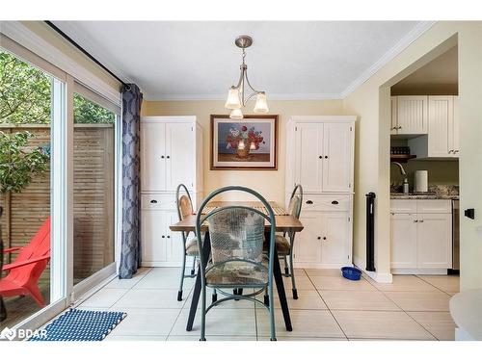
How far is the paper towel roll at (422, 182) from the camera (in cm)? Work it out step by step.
Opposite edges: (421, 170), (421, 192)
True size ≈ 28.3 cm
Size in the image = 192 - 170 = 22 px
Focal length ≈ 230 px
Distance from the camera = focal length · true size / size in the image = 230 · 28.3 / 22 = 295.9 cm
